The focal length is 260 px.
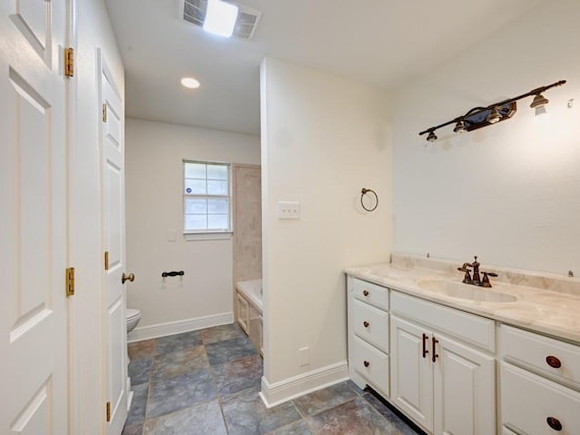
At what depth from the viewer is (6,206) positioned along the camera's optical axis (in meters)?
0.64

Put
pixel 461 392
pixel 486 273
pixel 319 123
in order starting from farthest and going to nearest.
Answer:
pixel 319 123 → pixel 486 273 → pixel 461 392

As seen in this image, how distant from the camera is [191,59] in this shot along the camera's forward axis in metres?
1.87

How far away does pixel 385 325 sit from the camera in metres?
1.66

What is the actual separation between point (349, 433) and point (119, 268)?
1692mm

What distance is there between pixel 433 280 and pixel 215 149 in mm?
2737

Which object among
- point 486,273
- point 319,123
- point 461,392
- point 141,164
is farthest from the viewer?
point 141,164

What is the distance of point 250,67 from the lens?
6.42 ft

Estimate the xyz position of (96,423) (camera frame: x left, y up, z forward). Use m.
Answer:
(0.85, -0.91, 1.16)

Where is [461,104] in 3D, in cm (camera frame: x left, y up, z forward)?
(-124, 82, 181)

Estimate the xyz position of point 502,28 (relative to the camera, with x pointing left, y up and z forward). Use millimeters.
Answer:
(-1328, 1184, 1550)

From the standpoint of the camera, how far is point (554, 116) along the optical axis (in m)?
1.37

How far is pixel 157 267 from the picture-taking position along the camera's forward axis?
293 cm

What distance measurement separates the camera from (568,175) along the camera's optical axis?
133 cm

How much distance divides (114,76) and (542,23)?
253 cm

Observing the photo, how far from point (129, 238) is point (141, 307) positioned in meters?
0.76

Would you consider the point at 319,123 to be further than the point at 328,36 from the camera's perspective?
Yes

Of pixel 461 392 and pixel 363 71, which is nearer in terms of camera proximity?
pixel 461 392

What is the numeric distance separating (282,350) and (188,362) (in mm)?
1053

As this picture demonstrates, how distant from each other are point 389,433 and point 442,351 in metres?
0.63

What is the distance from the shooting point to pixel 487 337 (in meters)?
1.12

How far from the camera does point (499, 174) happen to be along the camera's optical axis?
1.60 metres
